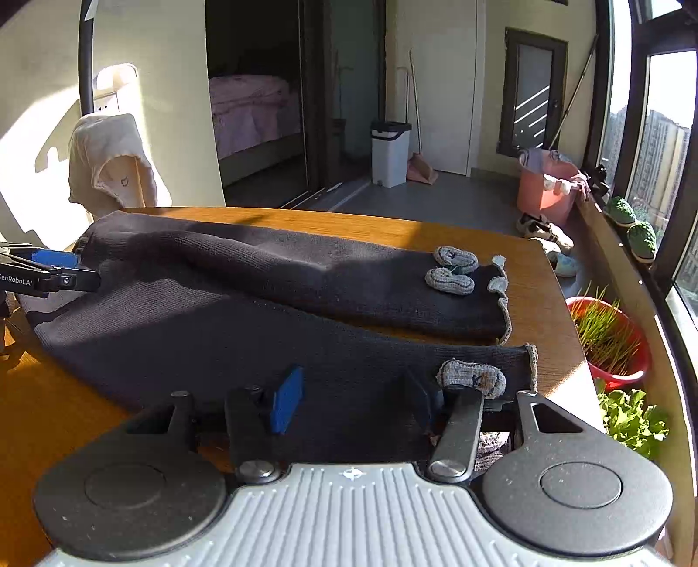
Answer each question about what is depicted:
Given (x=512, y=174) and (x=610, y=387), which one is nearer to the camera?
(x=610, y=387)

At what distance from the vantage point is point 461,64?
1.738 meters

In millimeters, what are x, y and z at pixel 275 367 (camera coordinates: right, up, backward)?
(-43, -40, -174)

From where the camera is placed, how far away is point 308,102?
4.723 ft

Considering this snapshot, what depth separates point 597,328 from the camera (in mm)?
778

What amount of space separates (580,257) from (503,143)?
117.5 cm

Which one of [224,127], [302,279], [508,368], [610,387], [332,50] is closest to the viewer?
[508,368]

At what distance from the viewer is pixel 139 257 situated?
247mm

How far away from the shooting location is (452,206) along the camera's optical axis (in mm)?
1742

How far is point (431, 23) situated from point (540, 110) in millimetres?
986

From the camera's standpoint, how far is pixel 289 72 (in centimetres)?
172.0

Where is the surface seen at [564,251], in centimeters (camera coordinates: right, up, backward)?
(100.2, 21.1, -129.7)

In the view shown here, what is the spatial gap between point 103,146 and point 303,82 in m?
1.355

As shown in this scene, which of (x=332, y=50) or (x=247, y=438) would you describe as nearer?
(x=247, y=438)

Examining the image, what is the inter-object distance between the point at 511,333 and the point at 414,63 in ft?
7.752

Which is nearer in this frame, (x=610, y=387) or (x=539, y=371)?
(x=539, y=371)

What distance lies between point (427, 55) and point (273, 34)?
42.40 inches

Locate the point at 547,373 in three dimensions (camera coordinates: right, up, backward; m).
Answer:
(0.121, -0.049, -0.173)

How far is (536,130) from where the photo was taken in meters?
1.837

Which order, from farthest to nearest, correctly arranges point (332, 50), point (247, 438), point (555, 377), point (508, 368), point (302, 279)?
point (332, 50) > point (302, 279) > point (555, 377) > point (508, 368) > point (247, 438)

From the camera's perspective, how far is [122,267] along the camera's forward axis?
0.244 metres

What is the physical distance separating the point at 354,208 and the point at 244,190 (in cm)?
70.1

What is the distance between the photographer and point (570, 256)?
4.239 ft
